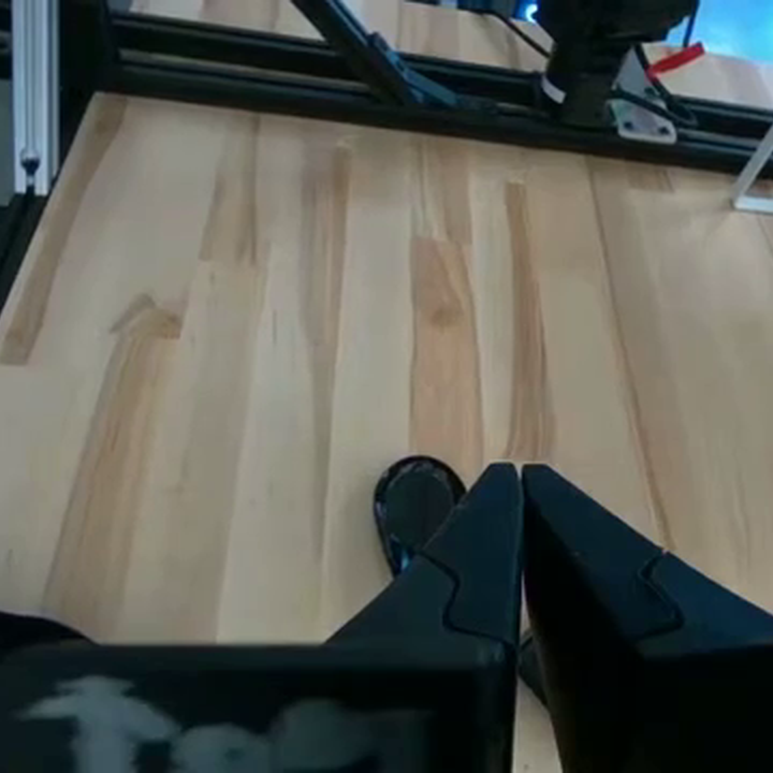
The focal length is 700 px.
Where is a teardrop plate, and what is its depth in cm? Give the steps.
Position in the image: (413, 509)
Endpoints: (378, 538), (443, 464)
Apparent span = sqrt((443 - 378)^2 + (538 - 464)^2) = 98 px
Physical span: about 5.4 cm
Distance from the camera = focal length * physical span / apparent span = 700 * 5.4 / 98 = 38.6 cm
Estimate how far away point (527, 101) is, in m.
0.571
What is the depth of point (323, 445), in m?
0.382
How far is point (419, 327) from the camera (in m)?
0.438
